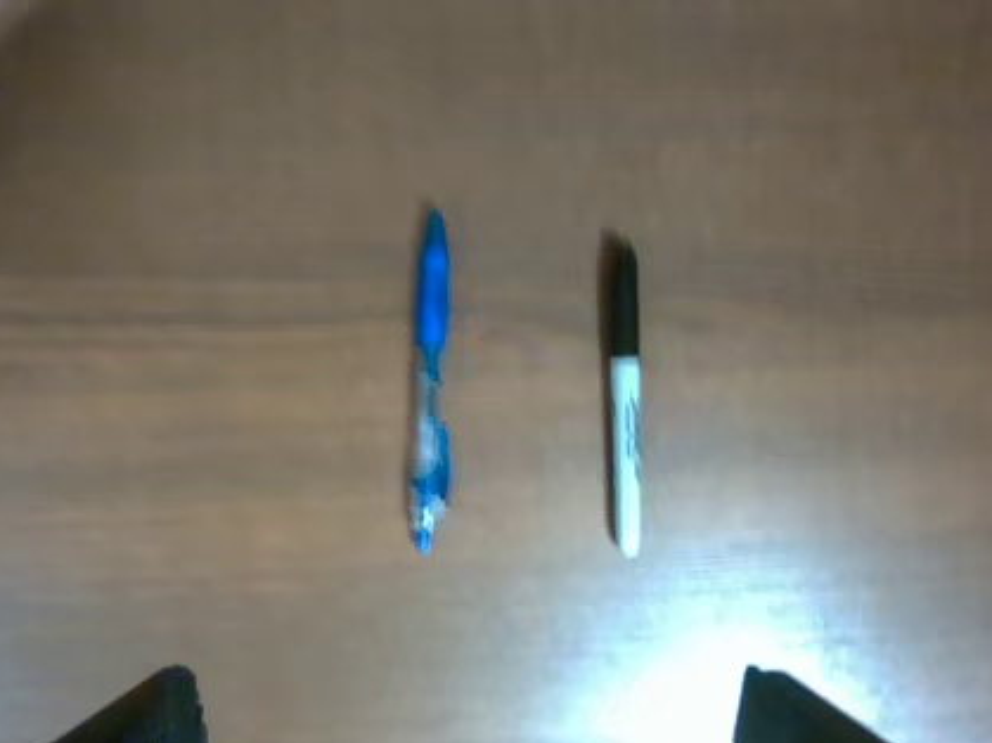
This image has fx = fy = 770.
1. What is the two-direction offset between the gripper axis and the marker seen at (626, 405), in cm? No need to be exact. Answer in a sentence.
Aligning the claw with the marker seen at (626, 405) in gripper coordinates takes 6 centimetres to the right and 6 centimetres down.
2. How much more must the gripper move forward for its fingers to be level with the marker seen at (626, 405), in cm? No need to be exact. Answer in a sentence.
Only counting the approach direction, the marker seen at (626, 405) is forward of the fingertip plane by 24 centimetres.
